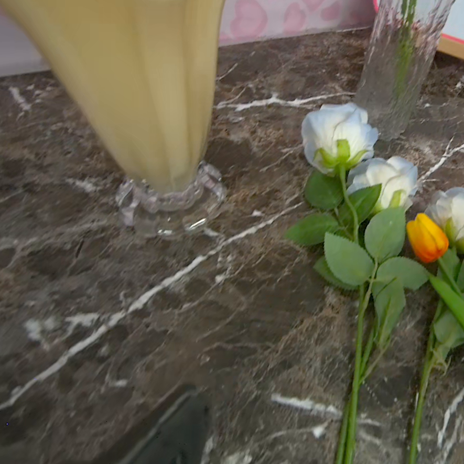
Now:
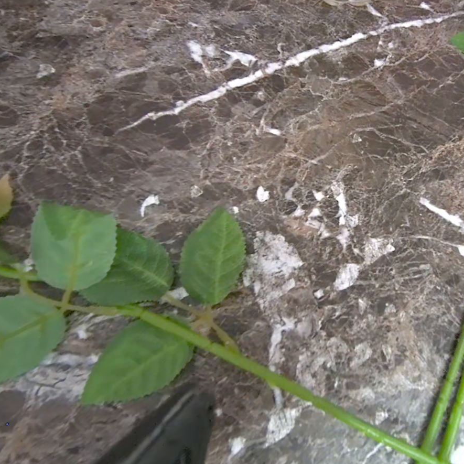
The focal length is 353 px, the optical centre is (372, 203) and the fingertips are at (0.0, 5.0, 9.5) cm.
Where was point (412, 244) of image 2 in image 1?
[268, 445]
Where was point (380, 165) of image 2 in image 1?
[230, 377]
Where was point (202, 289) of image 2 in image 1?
out of view
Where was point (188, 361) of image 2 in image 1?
out of view
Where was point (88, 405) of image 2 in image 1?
out of view
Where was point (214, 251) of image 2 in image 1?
out of view
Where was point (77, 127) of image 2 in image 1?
out of view
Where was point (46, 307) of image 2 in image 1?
out of view
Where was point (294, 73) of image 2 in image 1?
[138, 316]
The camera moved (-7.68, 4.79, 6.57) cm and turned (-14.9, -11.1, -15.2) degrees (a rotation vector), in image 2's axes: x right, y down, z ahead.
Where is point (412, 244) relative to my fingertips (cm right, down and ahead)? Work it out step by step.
Match in image 1: (268, 445)
Lens distortion: small
Without the rotation = (268, 445) rotated by (14.9, 11.1, 15.2) degrees = (307, 301)
Shift in x = 307 - 412 = -105 px
Pixels from centre = 307 - 372 = -65 px
Depth = (focal length * move right - pixels from centre * move ahead) / shift = (353 * (-7.68) - (-65) * 6.57) / (-105) = (-2711.04 - (-427.05)) / (-105) = -2283.99 / (-105) = 21.8 cm
Right of the camera = (x - centre x) * depth / focal length = (412 - 372) * 21.8 / 353 = 2.5 cm
Down from the camera = (y - centre y) * depth / focal length = (244 - 203) * 21.8 / 353 = 2.5 cm
Offset = (right, down, depth) - fingertips = (2.5, 2.5, 21.8) - (0.0, 5.0, 9.5) = (2.5, -2.5, 12.3) cm
Between the fingers? no
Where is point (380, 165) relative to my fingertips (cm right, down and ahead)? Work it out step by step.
Match in image 1: (230, 377)
Lens distortion: small
Without the rotation = (230, 377) rotated by (14.9, 11.1, 15.2) degrees = (288, 239)
Shift in x = 288 - 380 = -92 px
Pixels from centre = 288 - 372 = -84 px
Depth = (focal length * move right - pixels from centre * move ahead) / shift = (353 * (-7.68) - (-84) * 6.57) / (-92) = (-2711.04 - (-551.88)) / (-92) = -2159.16 / (-92) = 23.5 cm
Right of the camera ≈ 0.6 cm
Down from the camera ≈ -2.3 cm
Offset = (right, down, depth) - fingertips = (0.6, -2.3, 23.5) - (0.0, 5.0, 9.5) = (0.6, -7.3, 14.0) cm
Between the fingers? no
